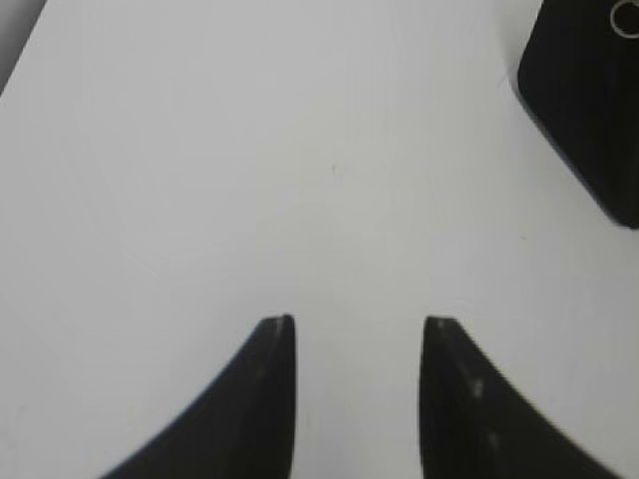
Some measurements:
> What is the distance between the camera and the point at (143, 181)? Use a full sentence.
In camera coordinates, the point at (143, 181) has a depth of 18.7 inches.
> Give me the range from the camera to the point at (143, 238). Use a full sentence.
From where the picture was taken, the point at (143, 238) is about 17.5 inches away.
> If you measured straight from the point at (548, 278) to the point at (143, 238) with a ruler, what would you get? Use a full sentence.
Measured in 3D, the distance from the point at (548, 278) to the point at (143, 238) is 10.2 inches.
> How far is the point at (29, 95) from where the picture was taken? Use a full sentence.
The z-distance from the camera to the point at (29, 95) is 21.4 inches.
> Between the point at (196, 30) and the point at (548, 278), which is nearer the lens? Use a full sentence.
When the point at (548, 278) and the point at (196, 30) are compared by distance to the camera, the closer is the point at (548, 278).
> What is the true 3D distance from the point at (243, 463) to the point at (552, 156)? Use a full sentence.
Between the point at (243, 463) and the point at (552, 156), the distance is 16.7 inches.
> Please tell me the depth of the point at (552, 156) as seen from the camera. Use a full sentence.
From the look of it, the point at (552, 156) is 18.0 inches from the camera.
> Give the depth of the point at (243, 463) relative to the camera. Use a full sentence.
Relative to the camera, the point at (243, 463) sits at a depth of 3.0 inches.
